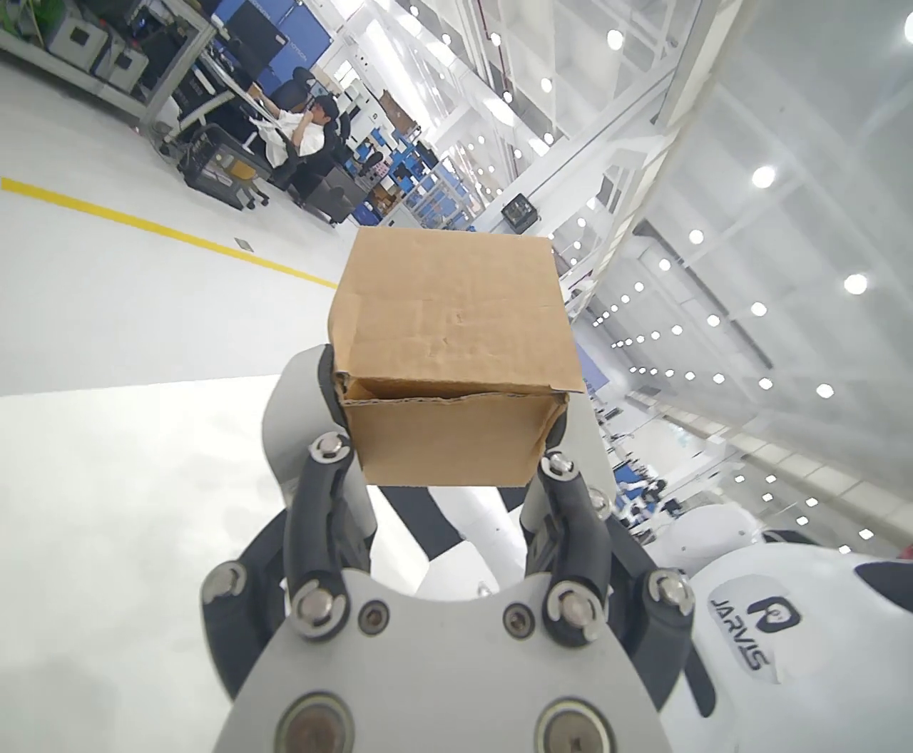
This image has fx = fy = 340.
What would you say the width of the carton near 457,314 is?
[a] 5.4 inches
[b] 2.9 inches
[b]
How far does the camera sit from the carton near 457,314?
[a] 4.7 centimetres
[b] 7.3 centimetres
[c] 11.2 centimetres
[c]
